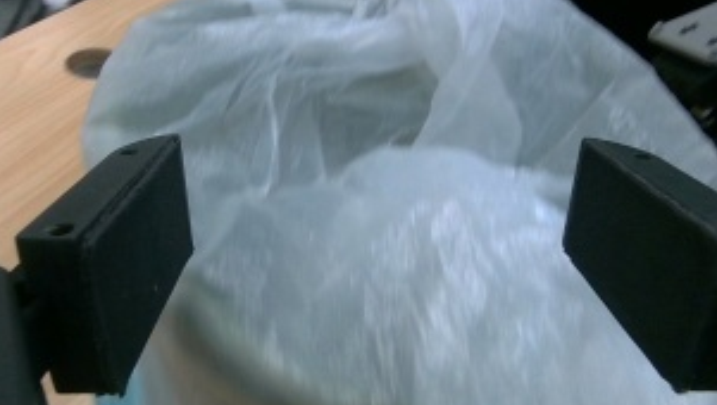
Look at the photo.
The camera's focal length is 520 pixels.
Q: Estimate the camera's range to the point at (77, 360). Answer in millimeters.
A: 73mm
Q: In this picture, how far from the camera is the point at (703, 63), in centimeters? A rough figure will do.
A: 32cm
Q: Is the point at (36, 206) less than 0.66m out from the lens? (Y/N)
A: Y
